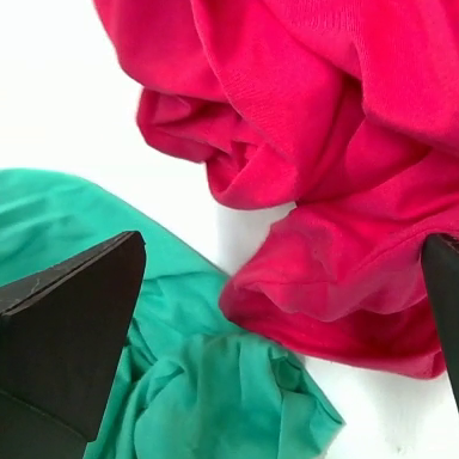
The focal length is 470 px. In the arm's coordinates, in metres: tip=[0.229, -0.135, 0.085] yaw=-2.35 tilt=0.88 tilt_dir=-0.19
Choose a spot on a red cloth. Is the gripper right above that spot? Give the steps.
Red cloth: at (387, 63)
Spot straight below the gripper: (318, 224)
Gap right in the image ≈ 0.031 m
Gap up in the image ≈ 0.054 m
Image right, in the arm's axes = (cos(yaw), sin(yaw)) = (cos(-2.35), sin(-2.35)) = (-0.703, -0.711)
Image up, in the arm's axes = (-sin(yaw), cos(yaw)) = (0.711, -0.703)
Move = gap right * image right + gap up * image up = 0.031 * (-0.703, -0.711) + 0.054 * (0.711, -0.703) = (0.017, -0.060) m
Goal = tip + move = (0.229, -0.135) + (0.017, -0.060) = (0.246, -0.195) m
Distance to move = sqrt(0.017^2 + (-0.060)^2) = 0.062 m
Lined up (within 0.02 m)? 0.062 >= 0.02, so no
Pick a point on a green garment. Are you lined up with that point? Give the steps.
Green garment: at (207, 396)
Spot straight below the gripper: (318, 224)
Gap right in the image ≈ -0.072 m
Gap up in the image ≈ -0.104 m
Image right, in the arm's axes = (cos(yaw), sin(yaw)) = (cos(-2.35), sin(-2.35)) = (-0.703, -0.711)
Image up, in the arm's axes = (-sin(yaw), cos(yaw)) = (0.711, -0.703)
Move = gap right * image right + gap up * image up = -0.072 * (-0.703, -0.711) + (-0.104) * (0.711, -0.703) = (-0.023, 0.124) m
Goal = tip + move = (0.229, -0.135) + (-0.023, 0.124) = (0.206, -0.011) m
Distance to move = sqrt((-0.023)^2 + 0.124^2) = 0.126 m
Lined up (within 0.02 m)? 0.126 >= 0.02, so no
